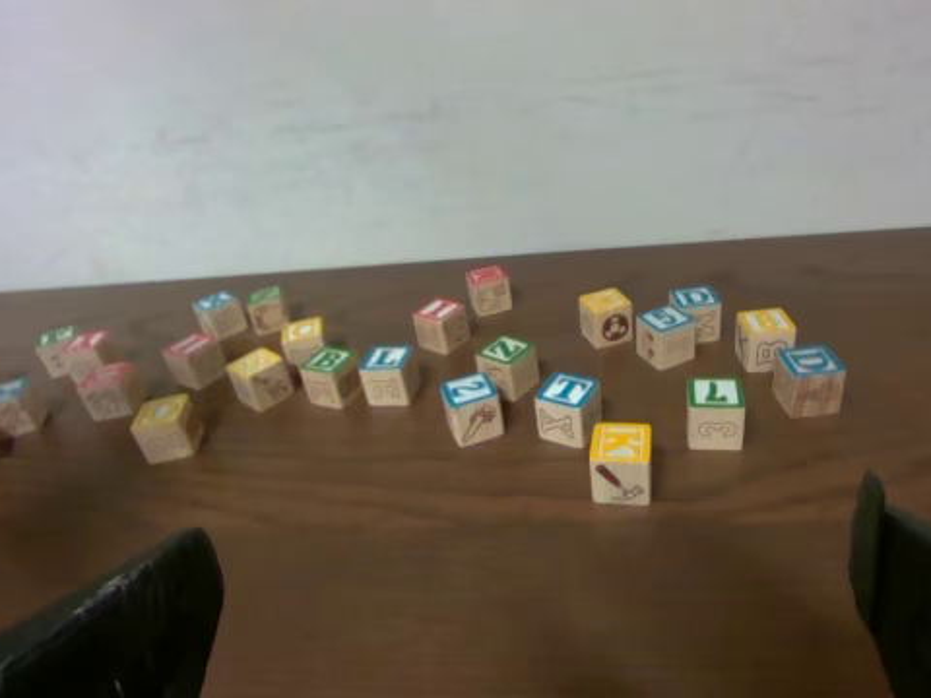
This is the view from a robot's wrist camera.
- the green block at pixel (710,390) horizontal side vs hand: right
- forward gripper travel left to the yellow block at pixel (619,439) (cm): 20
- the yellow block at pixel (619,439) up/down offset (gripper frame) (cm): down 11
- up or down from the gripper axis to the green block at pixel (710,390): down
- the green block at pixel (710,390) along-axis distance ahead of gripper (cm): 24
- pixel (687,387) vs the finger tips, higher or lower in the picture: higher
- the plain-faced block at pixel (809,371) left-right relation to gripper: right
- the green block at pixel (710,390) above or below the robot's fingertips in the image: above
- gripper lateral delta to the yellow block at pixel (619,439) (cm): right 5
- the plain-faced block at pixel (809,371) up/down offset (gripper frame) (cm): down 9
